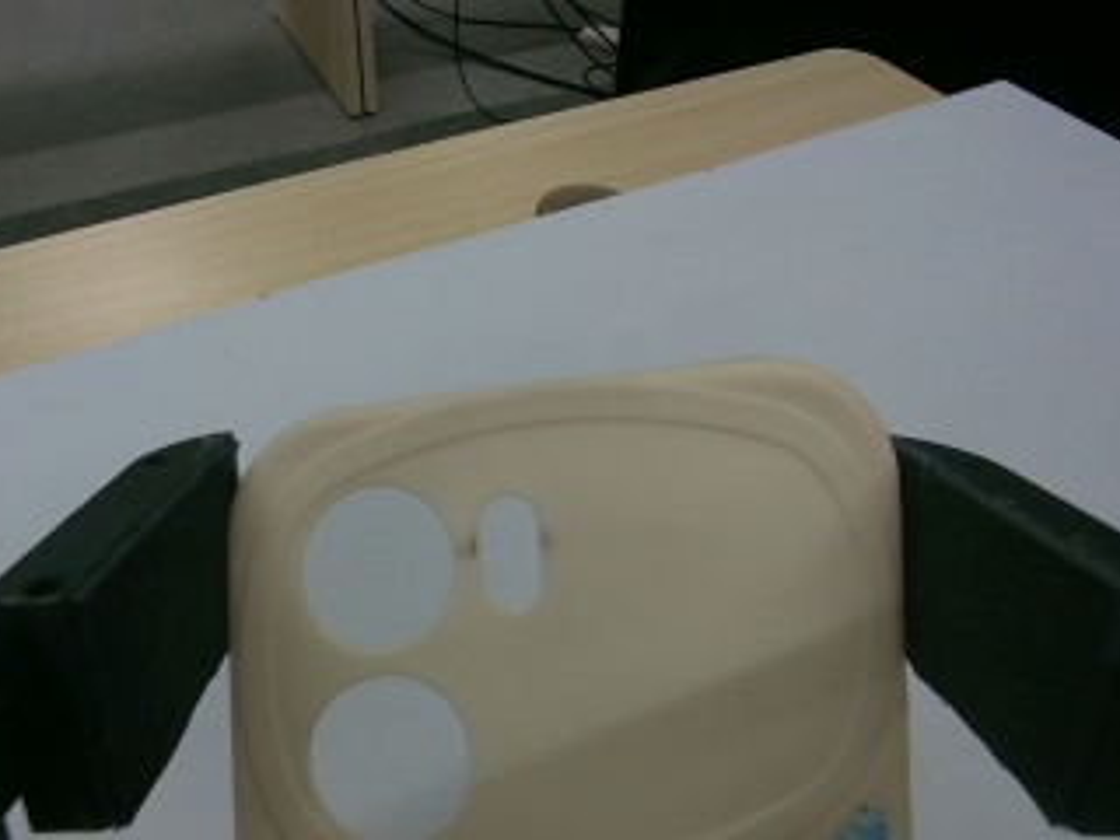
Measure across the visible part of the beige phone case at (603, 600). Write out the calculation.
Physical size: about 7.5 cm
Opposite edges: (232, 600), (897, 600)
Apparent size = 897 - 232 = 665 px
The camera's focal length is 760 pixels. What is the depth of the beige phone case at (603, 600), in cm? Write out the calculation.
Depth = focal length * physical size / apparent size = 760 * 7.5 / 665 = 8.6 cm
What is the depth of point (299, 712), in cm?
8.6
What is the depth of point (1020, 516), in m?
0.069
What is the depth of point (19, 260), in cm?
31.4
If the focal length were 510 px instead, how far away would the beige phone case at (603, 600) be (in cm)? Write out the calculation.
Depth = focal length * physical size / apparent size = 510 * 7.5 / 665 = 5.8 cm
